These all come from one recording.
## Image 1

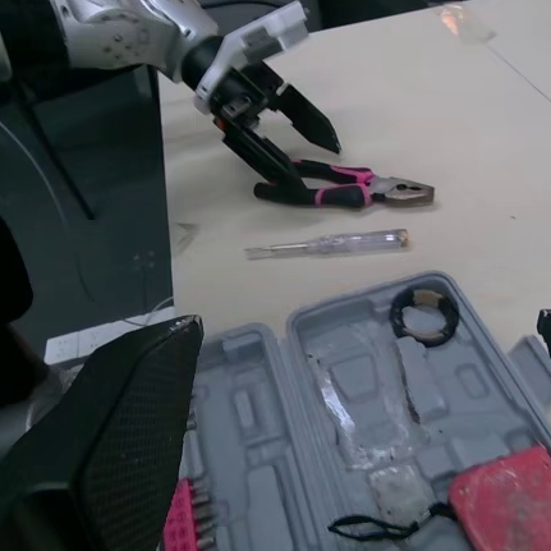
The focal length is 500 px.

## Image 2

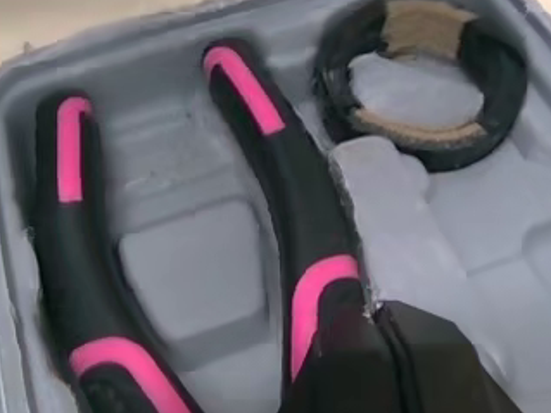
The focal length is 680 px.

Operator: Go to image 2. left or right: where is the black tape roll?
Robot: right
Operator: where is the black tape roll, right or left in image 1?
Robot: right
